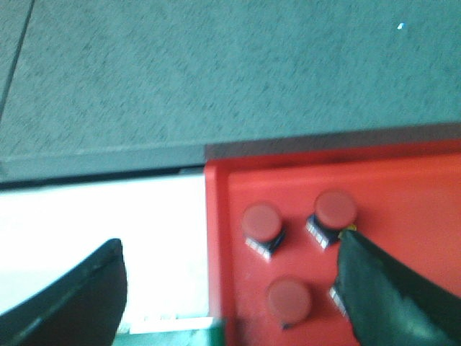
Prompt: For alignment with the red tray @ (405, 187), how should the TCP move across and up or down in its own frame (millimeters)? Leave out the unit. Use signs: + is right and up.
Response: (193, -92)

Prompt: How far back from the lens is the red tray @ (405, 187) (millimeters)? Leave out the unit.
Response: 399

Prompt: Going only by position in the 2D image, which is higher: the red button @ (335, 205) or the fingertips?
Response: the red button @ (335, 205)

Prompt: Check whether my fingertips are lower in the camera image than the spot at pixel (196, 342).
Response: no

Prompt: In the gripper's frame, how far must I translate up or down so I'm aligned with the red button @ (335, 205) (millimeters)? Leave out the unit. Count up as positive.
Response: -77

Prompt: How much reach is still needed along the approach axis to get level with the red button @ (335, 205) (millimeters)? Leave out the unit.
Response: 191

